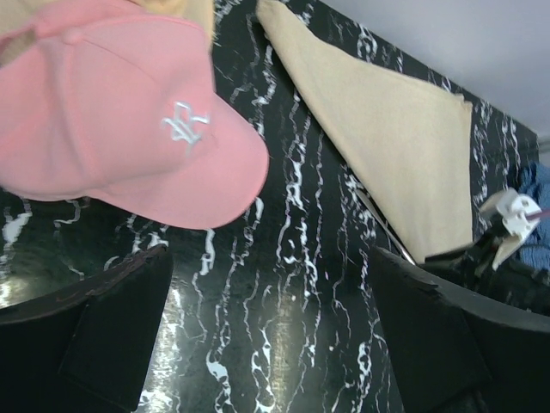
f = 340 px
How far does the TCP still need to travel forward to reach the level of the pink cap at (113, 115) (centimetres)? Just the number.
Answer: 12.5
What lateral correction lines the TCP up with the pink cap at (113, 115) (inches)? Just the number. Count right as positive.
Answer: -4.6
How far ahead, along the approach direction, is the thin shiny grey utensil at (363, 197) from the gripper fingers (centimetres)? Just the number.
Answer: 26.0
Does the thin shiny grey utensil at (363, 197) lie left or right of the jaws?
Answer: right
